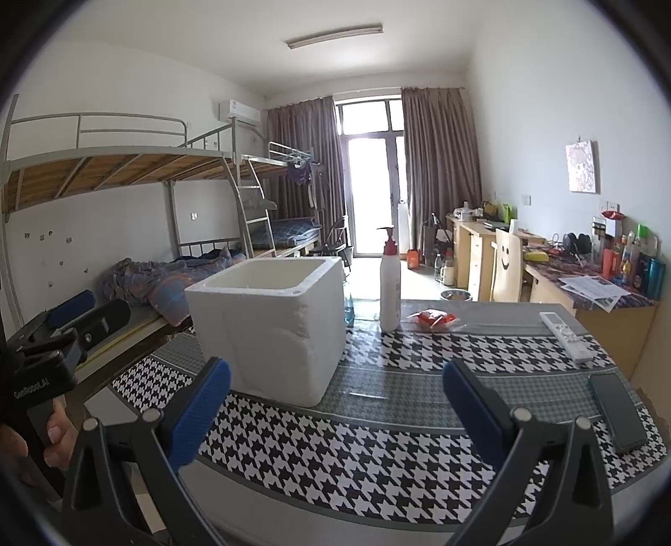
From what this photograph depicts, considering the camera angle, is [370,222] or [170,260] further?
[370,222]

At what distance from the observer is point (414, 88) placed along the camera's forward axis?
2.908 metres

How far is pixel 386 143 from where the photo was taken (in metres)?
3.517

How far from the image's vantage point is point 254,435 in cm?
26.6

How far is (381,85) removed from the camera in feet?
9.942

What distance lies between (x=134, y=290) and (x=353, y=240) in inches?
130.61

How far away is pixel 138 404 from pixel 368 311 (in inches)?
19.88

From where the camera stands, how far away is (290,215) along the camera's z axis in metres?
4.123

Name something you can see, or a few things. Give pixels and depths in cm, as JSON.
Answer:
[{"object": "table", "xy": [378, 441], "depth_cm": 25.0}, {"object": "pump bottle", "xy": [389, 290], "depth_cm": 45.7}]

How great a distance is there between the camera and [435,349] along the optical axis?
413mm

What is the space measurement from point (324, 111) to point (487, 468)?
14.397ft

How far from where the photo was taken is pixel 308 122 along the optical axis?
351.7 centimetres

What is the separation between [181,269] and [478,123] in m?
3.874

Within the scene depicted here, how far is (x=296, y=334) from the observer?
0.273m

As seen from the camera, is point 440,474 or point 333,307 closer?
point 440,474

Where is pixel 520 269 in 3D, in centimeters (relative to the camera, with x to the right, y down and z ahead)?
(78.8, -7.1, 89.3)

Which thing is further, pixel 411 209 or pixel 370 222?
pixel 370 222

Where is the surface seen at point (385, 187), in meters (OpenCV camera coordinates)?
(0.763, -1.543, 3.763)
